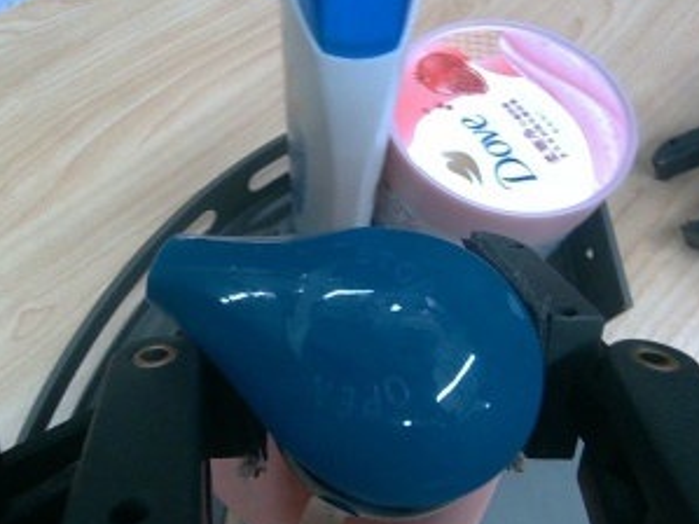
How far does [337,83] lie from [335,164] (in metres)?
0.030

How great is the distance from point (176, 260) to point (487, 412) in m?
0.053

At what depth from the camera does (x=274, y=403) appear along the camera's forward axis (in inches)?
2.89

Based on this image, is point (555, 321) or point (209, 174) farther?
point (209, 174)

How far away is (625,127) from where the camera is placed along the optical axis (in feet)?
0.636

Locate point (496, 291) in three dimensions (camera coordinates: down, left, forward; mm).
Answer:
(4, -22, 78)

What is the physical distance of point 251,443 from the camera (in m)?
0.081

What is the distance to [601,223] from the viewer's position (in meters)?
0.216

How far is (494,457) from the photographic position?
0.070 meters

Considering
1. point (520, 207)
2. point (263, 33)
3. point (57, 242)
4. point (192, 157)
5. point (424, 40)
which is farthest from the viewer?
point (263, 33)

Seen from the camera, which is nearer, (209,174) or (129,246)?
(129,246)

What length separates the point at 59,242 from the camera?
0.778 feet

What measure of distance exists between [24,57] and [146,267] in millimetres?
186

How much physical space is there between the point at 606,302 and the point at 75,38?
0.319m

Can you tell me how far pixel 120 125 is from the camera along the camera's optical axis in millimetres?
269

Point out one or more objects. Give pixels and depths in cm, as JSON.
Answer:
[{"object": "tube", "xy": [340, 104], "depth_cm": 13.1}]

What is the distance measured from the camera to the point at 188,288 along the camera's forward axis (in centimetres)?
7.9

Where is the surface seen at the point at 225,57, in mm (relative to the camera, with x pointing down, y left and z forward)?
(-121, 73, 294)
